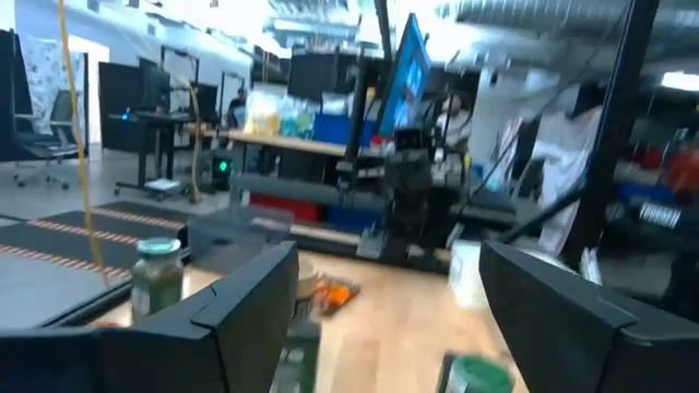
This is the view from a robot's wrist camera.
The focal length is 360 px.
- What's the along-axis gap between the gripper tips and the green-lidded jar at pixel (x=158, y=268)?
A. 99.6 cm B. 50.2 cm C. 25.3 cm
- C
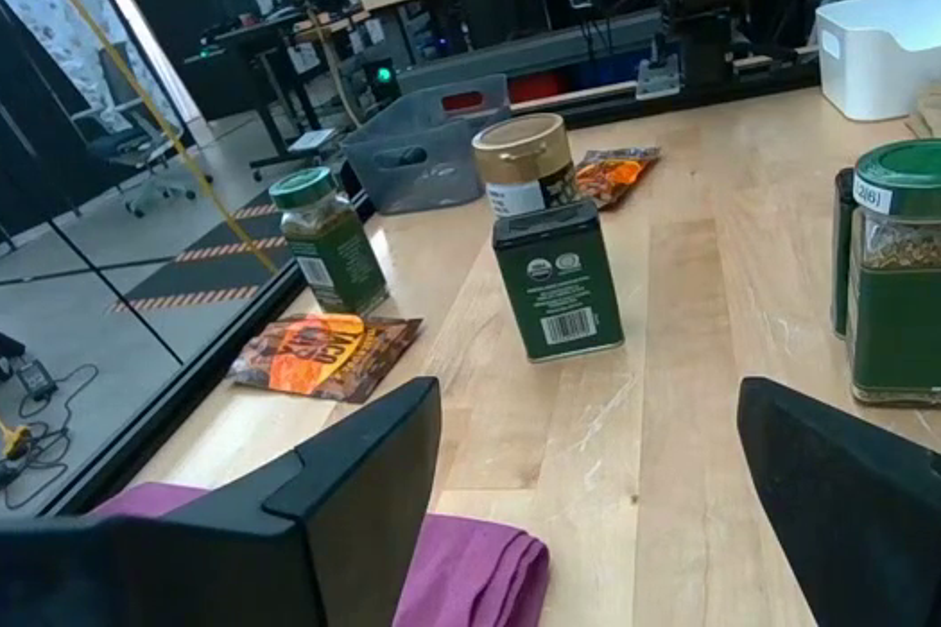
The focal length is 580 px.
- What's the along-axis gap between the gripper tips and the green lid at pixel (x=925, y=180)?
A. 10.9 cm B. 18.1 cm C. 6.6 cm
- A
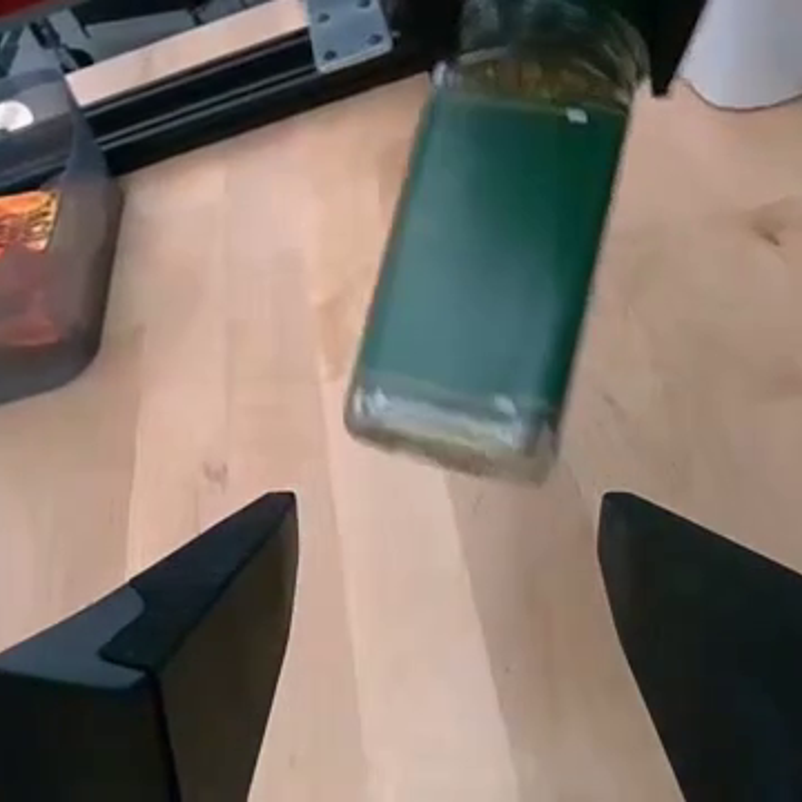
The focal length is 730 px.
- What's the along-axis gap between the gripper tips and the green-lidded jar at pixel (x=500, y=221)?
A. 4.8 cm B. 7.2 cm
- A
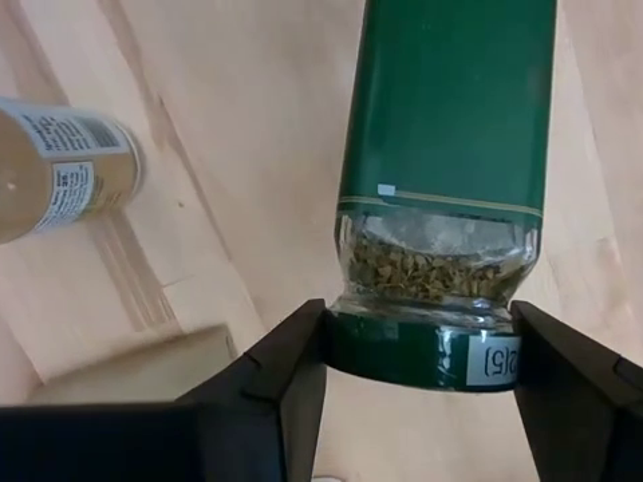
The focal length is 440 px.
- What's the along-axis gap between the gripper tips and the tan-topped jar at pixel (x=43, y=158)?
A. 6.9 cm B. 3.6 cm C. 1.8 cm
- A
